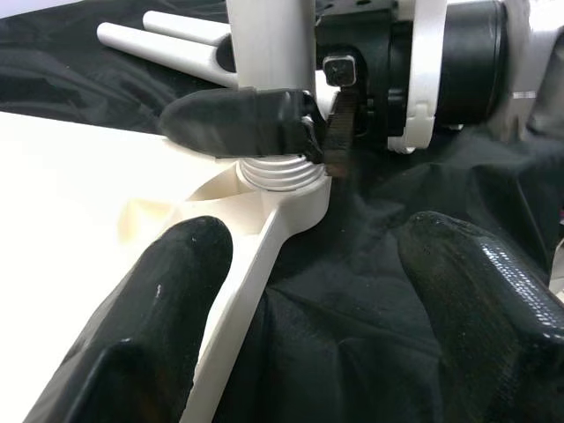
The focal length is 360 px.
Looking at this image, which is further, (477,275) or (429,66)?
(429,66)

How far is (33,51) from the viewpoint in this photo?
1.192 ft

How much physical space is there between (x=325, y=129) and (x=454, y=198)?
0.123m

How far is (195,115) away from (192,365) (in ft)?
0.322

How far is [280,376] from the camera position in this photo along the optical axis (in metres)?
0.152

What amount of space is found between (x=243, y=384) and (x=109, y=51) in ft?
1.168

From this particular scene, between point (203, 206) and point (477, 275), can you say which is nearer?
point (477, 275)

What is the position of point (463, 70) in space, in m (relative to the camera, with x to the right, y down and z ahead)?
(0.061, -0.048, 0.122)

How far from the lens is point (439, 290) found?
7.8 cm

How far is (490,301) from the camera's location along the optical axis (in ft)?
0.201

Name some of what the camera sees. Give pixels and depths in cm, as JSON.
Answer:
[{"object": "corner socket", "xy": [282, 172], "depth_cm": 16.1}]

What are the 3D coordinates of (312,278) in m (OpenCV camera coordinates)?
(0.014, 0.035, 0.183)

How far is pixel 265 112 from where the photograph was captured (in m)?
0.125

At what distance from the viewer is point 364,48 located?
0.420 ft

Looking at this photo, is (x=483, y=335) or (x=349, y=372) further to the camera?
(x=349, y=372)

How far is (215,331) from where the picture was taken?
0.128 meters

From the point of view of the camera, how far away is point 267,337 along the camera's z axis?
163mm

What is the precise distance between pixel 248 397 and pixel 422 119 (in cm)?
12.9
